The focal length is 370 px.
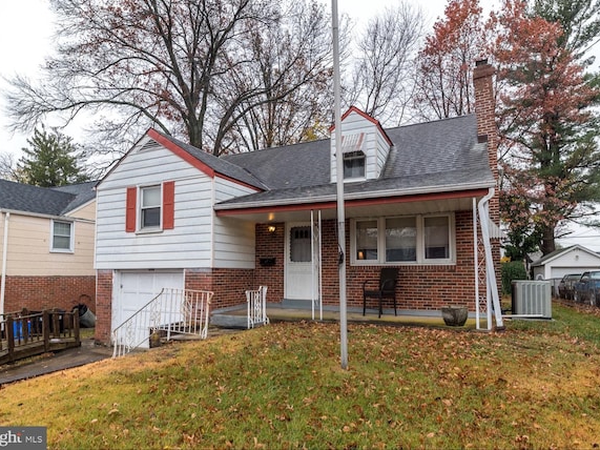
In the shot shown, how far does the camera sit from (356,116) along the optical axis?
32.9ft

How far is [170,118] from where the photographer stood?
21557 millimetres

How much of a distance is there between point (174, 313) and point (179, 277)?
1118mm

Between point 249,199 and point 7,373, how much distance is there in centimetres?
642

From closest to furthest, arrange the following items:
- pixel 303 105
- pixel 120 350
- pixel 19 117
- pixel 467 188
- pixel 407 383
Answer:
pixel 407 383, pixel 467 188, pixel 120 350, pixel 19 117, pixel 303 105

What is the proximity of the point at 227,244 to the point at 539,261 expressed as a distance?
68.4 ft

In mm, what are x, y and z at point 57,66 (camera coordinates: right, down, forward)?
(-11432, -7462, 17902)

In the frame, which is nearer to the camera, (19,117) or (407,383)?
(407,383)

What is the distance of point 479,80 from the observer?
10.0 m

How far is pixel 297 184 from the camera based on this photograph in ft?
35.3

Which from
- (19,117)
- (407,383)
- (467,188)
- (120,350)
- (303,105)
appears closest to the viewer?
(407,383)

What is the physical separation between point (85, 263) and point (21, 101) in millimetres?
8199

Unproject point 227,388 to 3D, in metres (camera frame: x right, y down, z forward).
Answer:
(-0.89, 2.02, 4.64)

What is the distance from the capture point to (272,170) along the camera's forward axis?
12.2m

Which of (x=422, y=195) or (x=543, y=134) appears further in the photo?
(x=543, y=134)

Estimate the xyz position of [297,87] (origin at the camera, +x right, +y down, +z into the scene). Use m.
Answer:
(-0.10, -7.72, 21.00)

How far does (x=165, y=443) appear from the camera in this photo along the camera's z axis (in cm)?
352

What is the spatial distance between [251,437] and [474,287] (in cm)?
632

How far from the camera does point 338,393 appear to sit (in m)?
4.32

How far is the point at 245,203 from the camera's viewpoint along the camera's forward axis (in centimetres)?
902

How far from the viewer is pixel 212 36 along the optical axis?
1957 cm

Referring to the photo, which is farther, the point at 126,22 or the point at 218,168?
the point at 126,22

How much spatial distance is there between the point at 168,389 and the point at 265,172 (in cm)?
838
